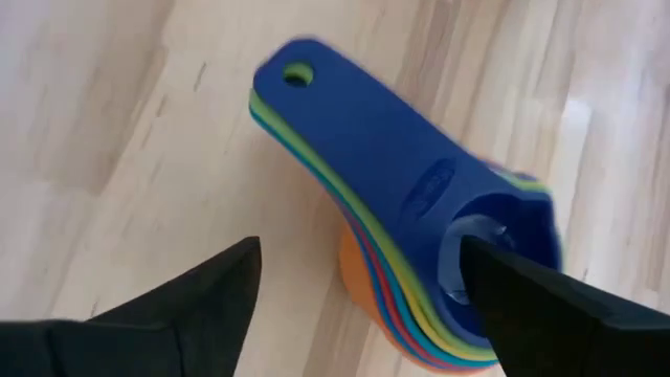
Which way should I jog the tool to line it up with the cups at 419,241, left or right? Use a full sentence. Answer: For alignment with the cups at 419,241, the direction of travel is right.
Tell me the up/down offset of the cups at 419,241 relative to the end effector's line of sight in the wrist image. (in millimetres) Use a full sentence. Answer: In the tool frame, the up-or-down offset from the tool line to the cups at 419,241 is 3mm up.
